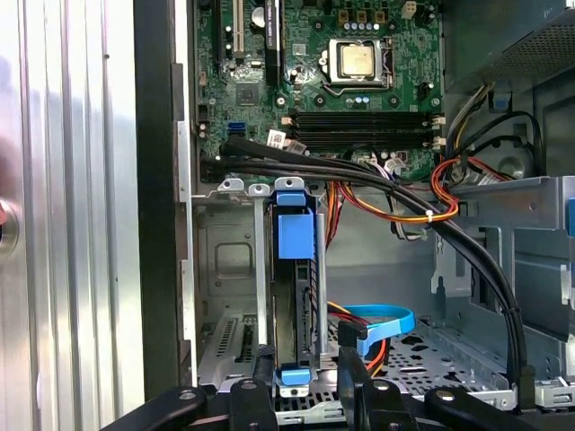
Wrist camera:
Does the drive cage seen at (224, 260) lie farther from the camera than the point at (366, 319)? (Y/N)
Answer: Y
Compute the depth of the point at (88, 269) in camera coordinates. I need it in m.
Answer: 0.355
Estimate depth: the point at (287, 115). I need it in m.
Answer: 0.349
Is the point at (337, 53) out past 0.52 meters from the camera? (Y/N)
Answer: N
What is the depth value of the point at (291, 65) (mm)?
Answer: 350
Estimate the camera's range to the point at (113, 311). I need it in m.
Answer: 0.357
